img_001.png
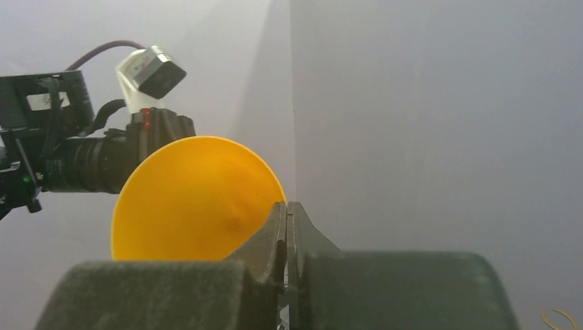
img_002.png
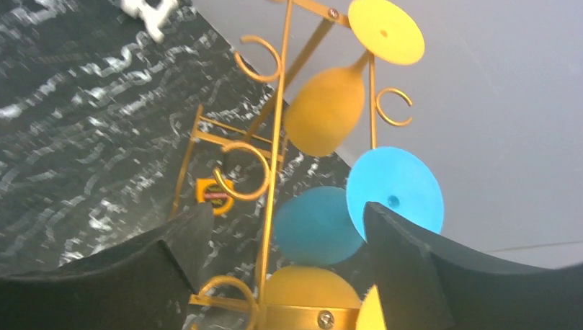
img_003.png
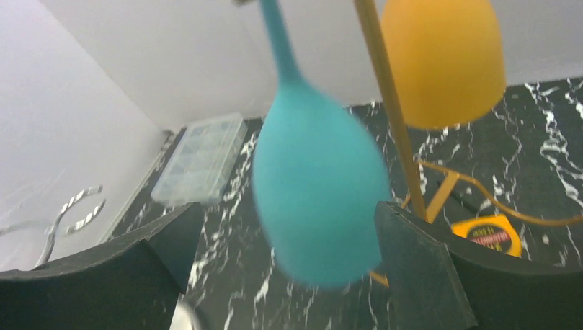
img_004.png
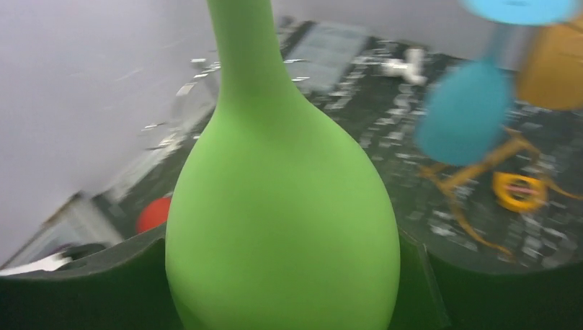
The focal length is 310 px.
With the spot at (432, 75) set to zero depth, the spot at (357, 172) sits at -0.583 meters.
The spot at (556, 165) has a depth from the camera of 0.496 meters.
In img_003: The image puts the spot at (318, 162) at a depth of 0.149 meters.
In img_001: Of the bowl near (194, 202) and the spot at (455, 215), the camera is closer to the bowl near (194, 202).
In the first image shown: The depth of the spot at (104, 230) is 0.685 meters.
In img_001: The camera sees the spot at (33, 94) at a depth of 0.280 meters.
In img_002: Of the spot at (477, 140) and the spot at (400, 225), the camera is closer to the spot at (400, 225).
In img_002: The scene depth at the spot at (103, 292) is 0.064 meters.
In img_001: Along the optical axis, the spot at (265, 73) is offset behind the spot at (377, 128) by 0.122 meters.
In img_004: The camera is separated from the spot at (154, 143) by 0.809 meters.
